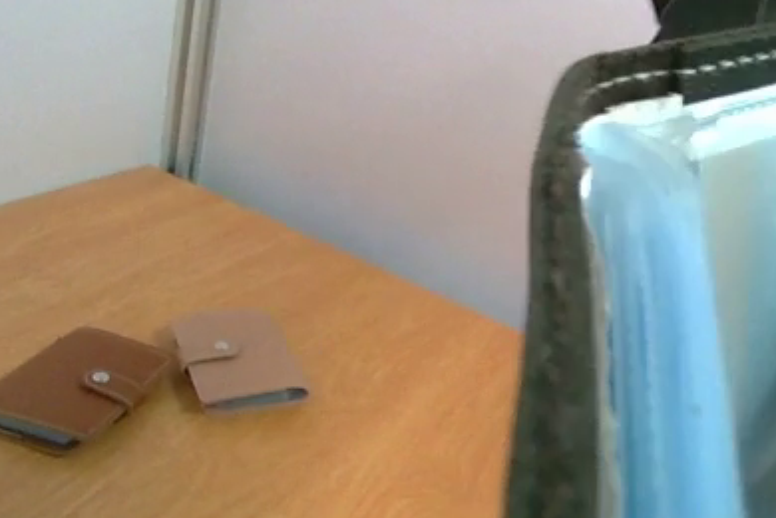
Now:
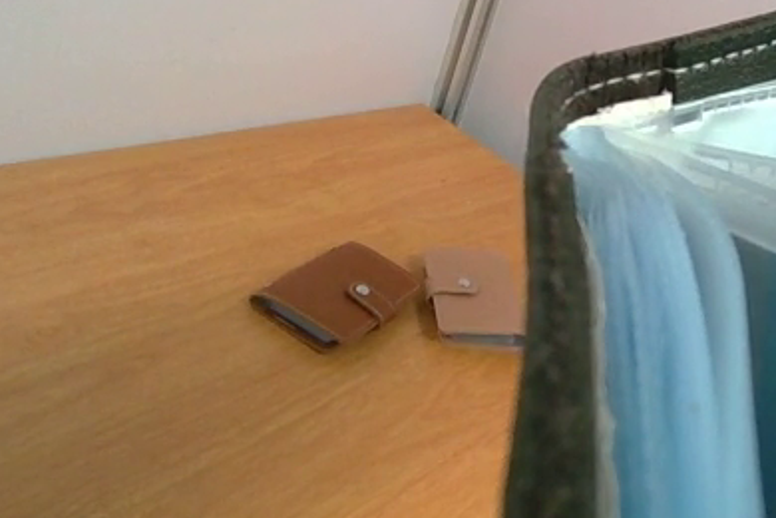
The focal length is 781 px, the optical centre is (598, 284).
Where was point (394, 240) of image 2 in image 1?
[136, 316]
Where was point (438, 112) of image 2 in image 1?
[171, 171]
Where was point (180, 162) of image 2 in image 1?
out of view
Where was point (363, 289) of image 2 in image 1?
[101, 377]
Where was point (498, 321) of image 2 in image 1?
[268, 379]
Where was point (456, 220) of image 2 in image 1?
[206, 282]
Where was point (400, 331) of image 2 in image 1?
[156, 413]
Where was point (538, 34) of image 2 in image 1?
[264, 75]
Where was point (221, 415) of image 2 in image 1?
out of view
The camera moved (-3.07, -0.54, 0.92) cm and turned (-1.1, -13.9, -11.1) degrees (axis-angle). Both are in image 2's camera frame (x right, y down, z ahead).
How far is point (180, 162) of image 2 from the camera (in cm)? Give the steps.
Same point in image 1: out of view, so can't triangulate
Estimated depth: about 65.1 cm
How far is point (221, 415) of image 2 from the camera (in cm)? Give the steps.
Same point in image 1: out of view, so can't triangulate
Estimated depth: about 46.9 cm
